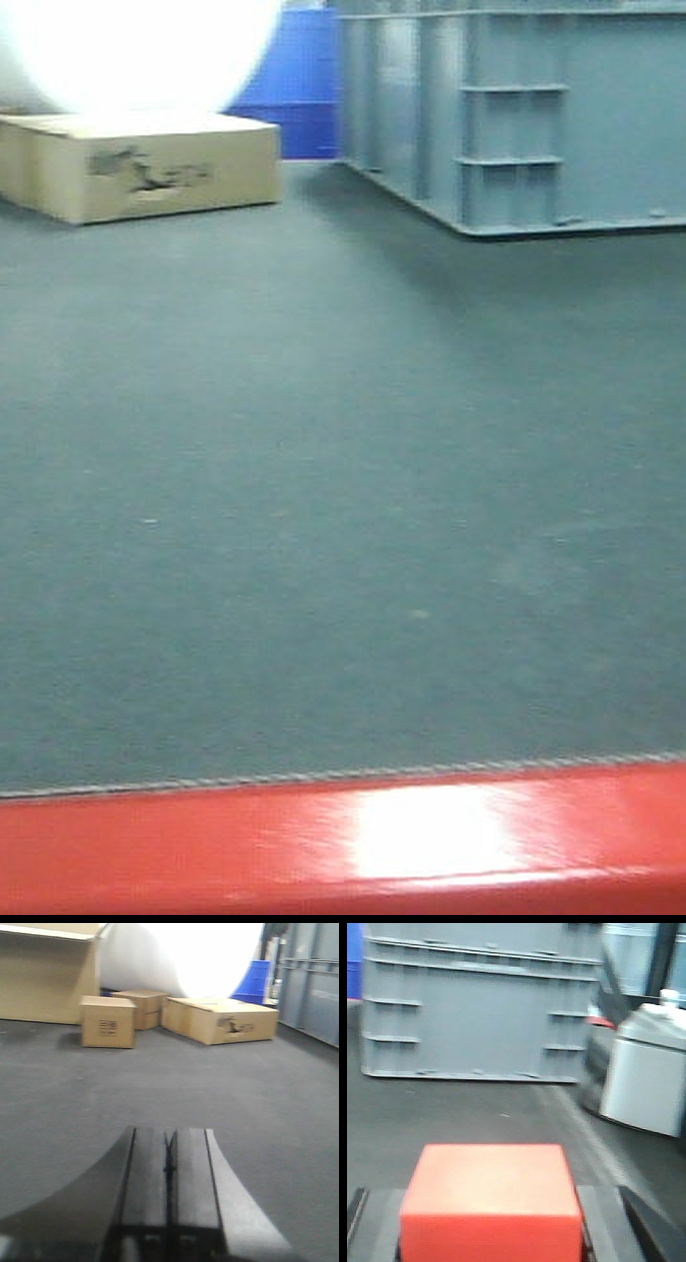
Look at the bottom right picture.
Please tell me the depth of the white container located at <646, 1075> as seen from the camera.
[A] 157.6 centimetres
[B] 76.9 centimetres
[B] 76.9 centimetres
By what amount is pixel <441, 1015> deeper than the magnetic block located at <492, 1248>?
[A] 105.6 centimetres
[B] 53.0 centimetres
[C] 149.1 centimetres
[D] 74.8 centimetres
[D] 74.8 centimetres
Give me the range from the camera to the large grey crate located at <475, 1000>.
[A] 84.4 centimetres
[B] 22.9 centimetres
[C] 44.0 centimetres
[A] 84.4 centimetres
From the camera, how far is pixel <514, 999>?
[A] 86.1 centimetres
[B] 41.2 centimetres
[A] 86.1 centimetres
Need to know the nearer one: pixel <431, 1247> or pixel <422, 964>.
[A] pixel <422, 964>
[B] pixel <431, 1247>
[B] pixel <431, 1247>
